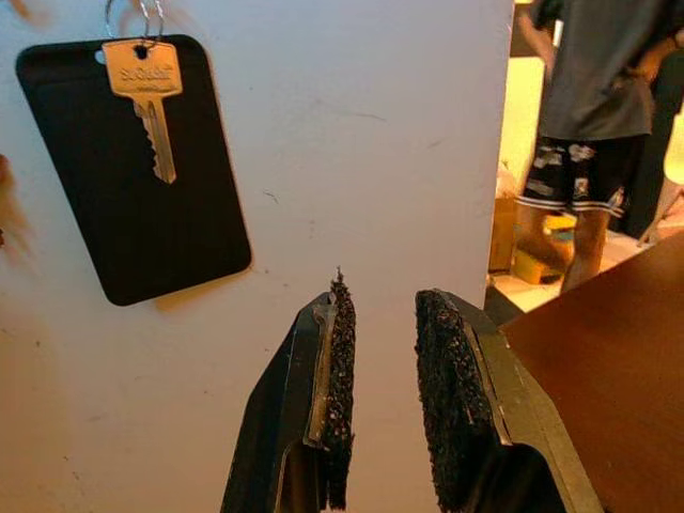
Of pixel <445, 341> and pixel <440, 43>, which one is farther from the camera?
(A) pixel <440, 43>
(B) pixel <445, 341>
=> (A) pixel <440, 43>
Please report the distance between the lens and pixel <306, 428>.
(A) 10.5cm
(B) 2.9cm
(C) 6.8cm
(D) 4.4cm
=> (C) 6.8cm
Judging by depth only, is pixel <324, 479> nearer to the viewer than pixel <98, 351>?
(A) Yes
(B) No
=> (A) Yes
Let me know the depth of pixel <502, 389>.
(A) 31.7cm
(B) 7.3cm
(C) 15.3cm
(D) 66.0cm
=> (B) 7.3cm
